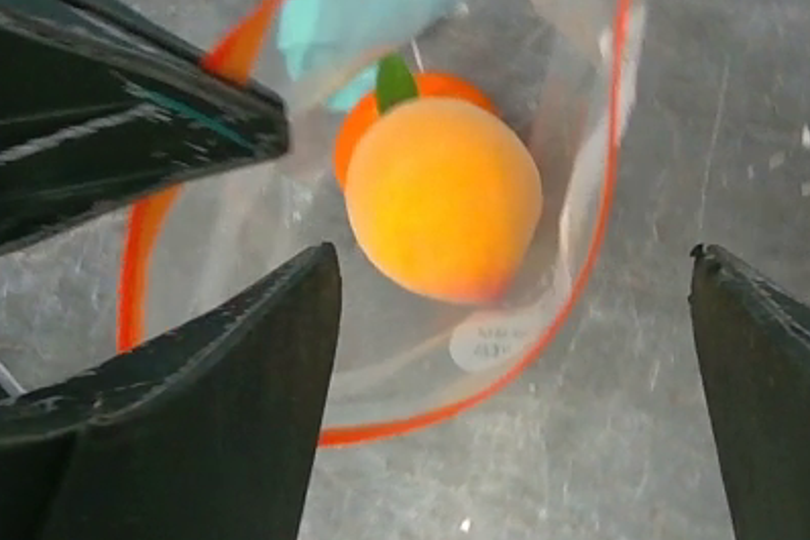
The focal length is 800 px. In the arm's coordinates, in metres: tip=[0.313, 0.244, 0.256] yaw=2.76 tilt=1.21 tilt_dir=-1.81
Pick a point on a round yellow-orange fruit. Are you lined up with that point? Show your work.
Round yellow-orange fruit: at (444, 182)
Going straight down, the gripper lands at: (699, 345)
Error right in the image ~ -0.074 m
Error up in the image ~ 0.053 m
Image right, in the arm's axes = (cos(yaw), sin(yaw)) = (cos(2.76), sin(2.76)) = (-0.928, 0.372)
Image up, in the arm's axes = (-sin(yaw), cos(yaw)) = (-0.372, -0.928)
Move = error right * image right + error up * image up = -0.074 * (-0.928, 0.372) + 0.053 * (-0.372, -0.928) = (0.049, -0.077) m
Goal = tip + move = (0.313, 0.244) + (0.049, -0.077) = (0.362, 0.167) m
Distance to move = sqrt(0.049**2 + (-0.077)**2) = 0.091 m
Lined up (within 0.02 m)? 0.091 >= 0.02, so no
